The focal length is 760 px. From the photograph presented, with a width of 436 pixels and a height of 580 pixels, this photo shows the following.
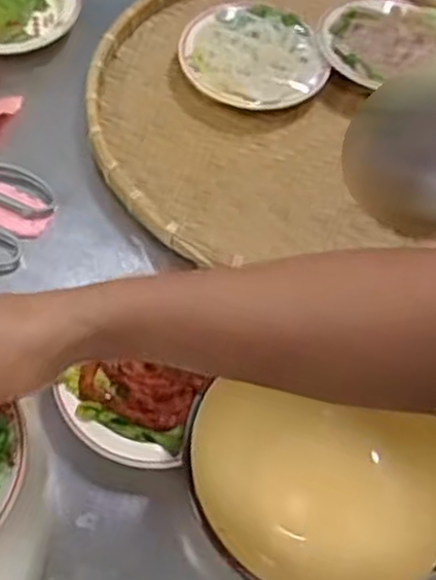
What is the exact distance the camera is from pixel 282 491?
514mm

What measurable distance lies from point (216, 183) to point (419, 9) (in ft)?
0.95

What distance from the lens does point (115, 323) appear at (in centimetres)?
39.0

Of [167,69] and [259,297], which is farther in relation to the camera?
[167,69]

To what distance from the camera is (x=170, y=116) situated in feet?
2.39

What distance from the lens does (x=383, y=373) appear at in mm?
393

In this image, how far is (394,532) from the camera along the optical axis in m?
0.50

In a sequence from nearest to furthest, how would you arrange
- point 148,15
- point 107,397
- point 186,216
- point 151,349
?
point 151,349
point 107,397
point 186,216
point 148,15

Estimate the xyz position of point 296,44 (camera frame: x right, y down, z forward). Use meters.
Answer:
(0.079, -0.245, 0.749)

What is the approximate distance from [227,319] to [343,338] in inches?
2.25

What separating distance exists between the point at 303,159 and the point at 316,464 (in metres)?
0.31

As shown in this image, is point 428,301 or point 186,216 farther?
point 186,216

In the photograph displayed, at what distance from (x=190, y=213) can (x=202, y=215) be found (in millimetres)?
10

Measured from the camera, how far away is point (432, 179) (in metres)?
0.78

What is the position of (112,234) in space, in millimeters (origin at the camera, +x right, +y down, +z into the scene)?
(-92, -48, 658)

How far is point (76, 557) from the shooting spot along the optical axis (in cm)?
53.5

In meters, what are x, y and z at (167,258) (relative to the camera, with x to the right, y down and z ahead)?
(-0.045, -0.028, 0.668)

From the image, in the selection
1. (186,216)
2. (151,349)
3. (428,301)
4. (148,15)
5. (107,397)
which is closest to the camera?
(428,301)

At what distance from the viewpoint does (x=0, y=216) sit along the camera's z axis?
64.8cm

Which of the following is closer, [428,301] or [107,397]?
[428,301]

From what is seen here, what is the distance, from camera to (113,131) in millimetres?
708

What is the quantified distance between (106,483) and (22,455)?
9.8 cm

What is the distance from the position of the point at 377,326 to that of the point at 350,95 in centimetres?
42.6
